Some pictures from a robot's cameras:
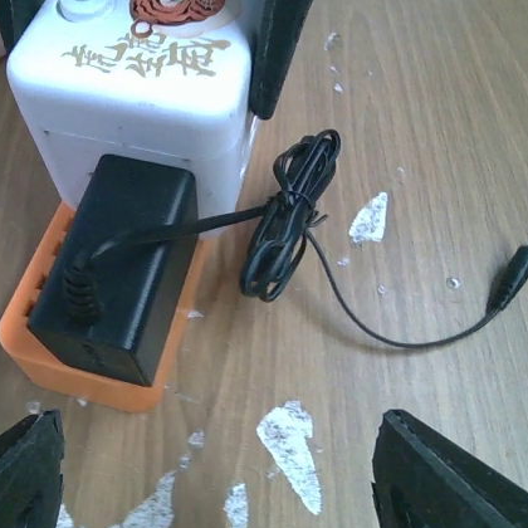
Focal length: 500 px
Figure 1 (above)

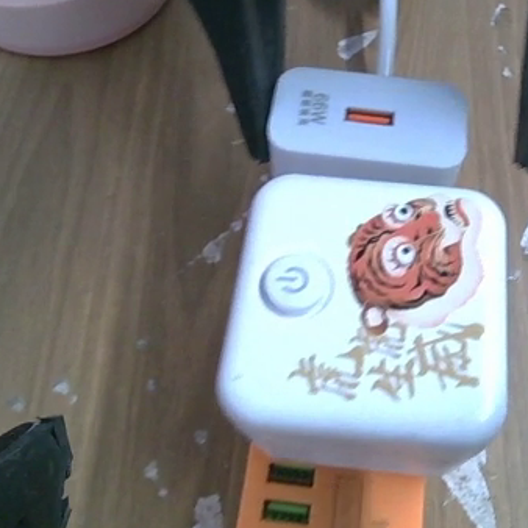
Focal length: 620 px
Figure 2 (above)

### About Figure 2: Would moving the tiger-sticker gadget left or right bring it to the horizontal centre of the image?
left

